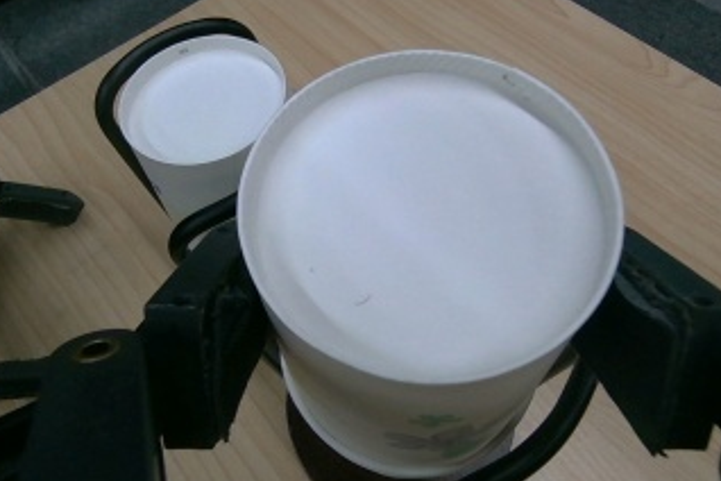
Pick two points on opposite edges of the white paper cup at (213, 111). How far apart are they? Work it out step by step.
Real size ≈ 5.1 cm
Opposite edges: (137, 154), (281, 74)
Size in the image = √((281 − 137)² + (154 − 74)²) = 165 px
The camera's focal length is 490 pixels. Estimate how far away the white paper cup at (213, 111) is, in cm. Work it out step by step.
Distance from the camera = focal length × real size ÷ size in the image = 490 × 5.1 ÷ 165 = 15.1 cm
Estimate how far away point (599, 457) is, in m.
0.226
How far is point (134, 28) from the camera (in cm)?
125.6
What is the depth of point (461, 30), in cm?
35.9
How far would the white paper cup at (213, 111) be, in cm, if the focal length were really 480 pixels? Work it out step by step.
Distance from the camera = focal length × real size ÷ size in the image = 480 × 5.1 ÷ 165 = 14.8 cm
